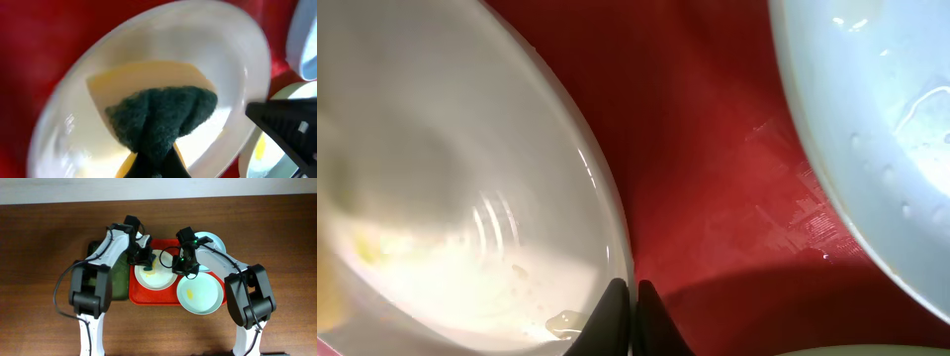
- Would you say the point at (160, 117) or the white round shallow plate at (148, 49) is farther from the camera?
- It would be the white round shallow plate at (148, 49).
- So how far away from us is the point at (69, 141) in this picture?
- Approximately 3.8 inches.
- For this photo, is the point at (294, 112) or the point at (46, 126) closer to the camera?
- The point at (46, 126) is closer to the camera.
- Depth reading at the point at (118, 37)?
- It's 3.2 inches away.
- 5.6 inches: is the point at (116, 15) farther than that from the camera?
- no
- Straight-line distance, the point at (46, 126) to the white round shallow plate at (148, 49)?
- That's roughly 2.7 inches.
